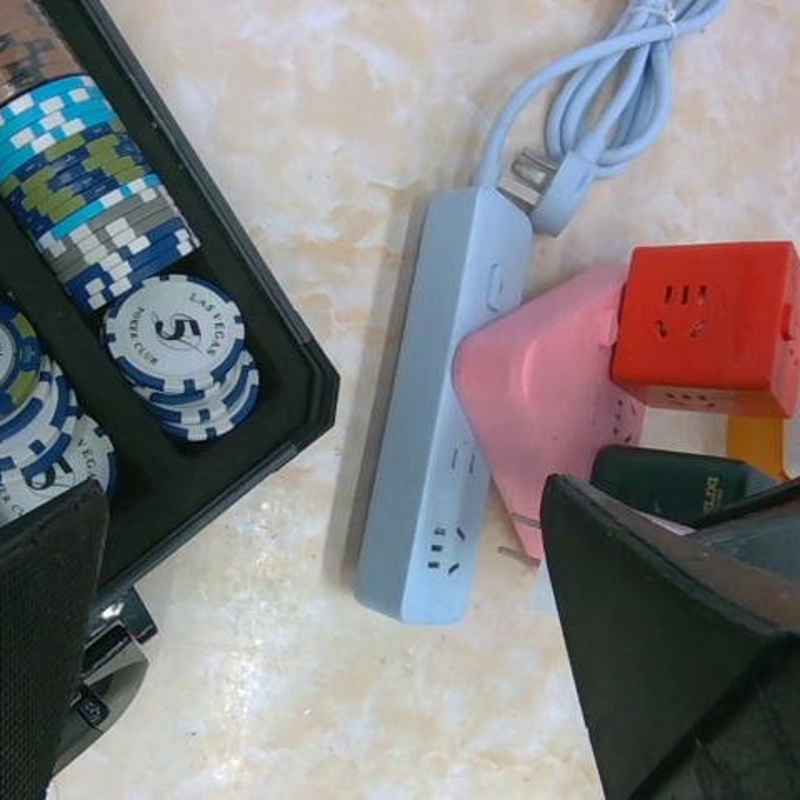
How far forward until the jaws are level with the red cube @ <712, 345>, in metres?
0.11 metres

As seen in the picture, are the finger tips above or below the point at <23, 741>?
above

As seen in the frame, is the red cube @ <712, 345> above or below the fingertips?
above

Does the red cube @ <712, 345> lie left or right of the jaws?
right

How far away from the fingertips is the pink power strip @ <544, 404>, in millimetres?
142 millimetres

